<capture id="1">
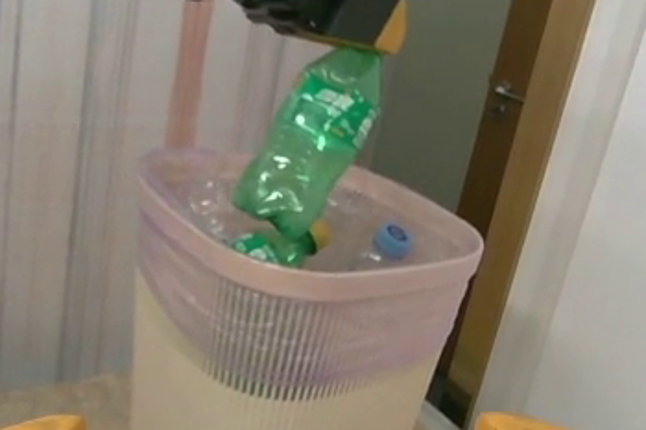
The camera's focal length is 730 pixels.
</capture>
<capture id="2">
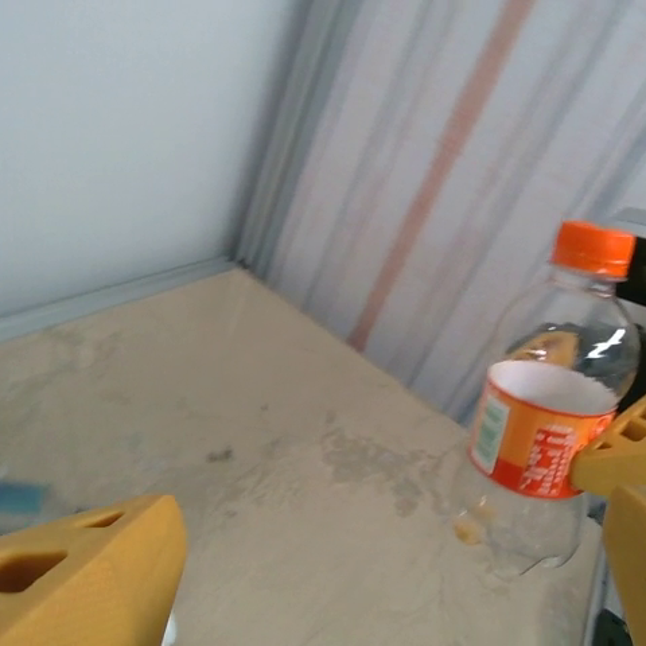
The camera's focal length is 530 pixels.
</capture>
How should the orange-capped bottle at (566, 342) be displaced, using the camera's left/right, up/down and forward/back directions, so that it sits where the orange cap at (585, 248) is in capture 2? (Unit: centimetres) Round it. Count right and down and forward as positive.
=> 1, -4, -1
